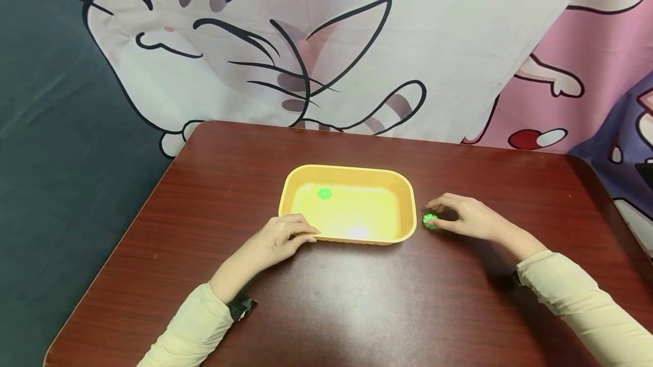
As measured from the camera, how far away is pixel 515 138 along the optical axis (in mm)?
581

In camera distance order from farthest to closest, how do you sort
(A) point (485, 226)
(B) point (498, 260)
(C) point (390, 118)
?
(C) point (390, 118), (B) point (498, 260), (A) point (485, 226)

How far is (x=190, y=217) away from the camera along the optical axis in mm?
479

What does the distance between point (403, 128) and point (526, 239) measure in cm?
35.7

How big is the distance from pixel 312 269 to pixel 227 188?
26.7 cm

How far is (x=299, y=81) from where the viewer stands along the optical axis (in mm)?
517

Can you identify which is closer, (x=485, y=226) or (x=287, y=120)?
(x=485, y=226)

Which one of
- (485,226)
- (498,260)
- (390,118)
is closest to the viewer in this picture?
(485,226)

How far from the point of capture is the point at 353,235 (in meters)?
0.46

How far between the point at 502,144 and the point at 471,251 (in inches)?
13.28

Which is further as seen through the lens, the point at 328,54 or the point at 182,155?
the point at 182,155

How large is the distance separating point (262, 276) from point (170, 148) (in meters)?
0.40

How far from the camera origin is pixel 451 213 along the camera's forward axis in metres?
0.47

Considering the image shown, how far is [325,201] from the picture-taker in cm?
50.8

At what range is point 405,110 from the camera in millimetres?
545

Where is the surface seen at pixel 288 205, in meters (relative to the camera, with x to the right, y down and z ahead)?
(-0.076, 0.047, 0.462)

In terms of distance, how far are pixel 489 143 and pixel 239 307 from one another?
672 millimetres

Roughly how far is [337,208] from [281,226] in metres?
0.17

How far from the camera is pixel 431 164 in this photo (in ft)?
1.89

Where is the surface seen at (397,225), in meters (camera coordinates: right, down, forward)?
(0.136, 0.090, 0.465)

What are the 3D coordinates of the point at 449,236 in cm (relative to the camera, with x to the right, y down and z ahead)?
(24.2, 11.5, 47.3)

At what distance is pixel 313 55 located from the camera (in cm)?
46.3

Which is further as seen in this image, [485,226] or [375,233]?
[375,233]
